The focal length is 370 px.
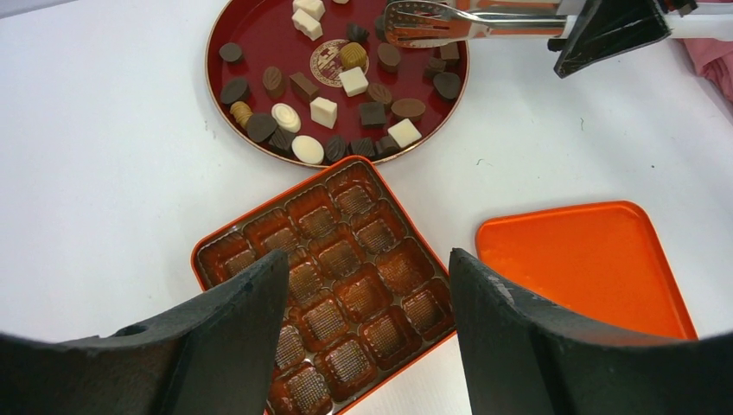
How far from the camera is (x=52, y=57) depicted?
0.45m

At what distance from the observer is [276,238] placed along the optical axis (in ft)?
1.13

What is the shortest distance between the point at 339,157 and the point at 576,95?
29.6 cm

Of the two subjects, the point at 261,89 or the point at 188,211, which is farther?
the point at 261,89

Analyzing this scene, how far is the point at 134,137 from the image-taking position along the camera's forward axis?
414mm

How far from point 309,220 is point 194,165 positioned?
15.7 cm

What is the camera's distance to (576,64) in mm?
310

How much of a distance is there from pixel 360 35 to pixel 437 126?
0.15 m

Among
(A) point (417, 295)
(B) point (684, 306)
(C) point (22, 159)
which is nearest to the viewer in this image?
(A) point (417, 295)

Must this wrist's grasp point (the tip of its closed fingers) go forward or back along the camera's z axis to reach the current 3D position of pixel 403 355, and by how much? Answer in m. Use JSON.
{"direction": "forward", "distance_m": 0.157}

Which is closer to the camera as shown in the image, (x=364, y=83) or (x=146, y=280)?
(x=146, y=280)

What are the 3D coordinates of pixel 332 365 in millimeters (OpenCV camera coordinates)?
(-34, 132, 314)

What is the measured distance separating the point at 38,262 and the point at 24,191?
8.3 cm

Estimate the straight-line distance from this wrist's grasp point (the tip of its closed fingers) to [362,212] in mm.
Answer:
206

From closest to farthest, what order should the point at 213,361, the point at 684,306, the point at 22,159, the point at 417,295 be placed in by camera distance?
1. the point at 213,361
2. the point at 417,295
3. the point at 684,306
4. the point at 22,159

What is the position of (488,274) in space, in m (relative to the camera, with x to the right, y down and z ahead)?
(0.035, 0.020, 0.111)

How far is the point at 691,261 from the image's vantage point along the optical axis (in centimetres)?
38.3

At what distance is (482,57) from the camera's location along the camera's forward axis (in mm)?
460

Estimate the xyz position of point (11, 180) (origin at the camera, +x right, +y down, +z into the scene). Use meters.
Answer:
(-0.385, -0.030, 0.395)

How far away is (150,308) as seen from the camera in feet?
1.17

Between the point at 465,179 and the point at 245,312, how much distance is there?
1.125ft

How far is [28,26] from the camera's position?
0.46 meters

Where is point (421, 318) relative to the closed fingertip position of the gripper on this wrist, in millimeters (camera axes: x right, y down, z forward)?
(44, 76, 171)

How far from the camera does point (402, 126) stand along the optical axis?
40.3 cm

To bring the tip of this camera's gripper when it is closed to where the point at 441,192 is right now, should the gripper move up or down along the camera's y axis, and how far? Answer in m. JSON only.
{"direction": "up", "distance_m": 0.036}

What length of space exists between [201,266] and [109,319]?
0.402 feet

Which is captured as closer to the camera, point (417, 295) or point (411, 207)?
point (417, 295)
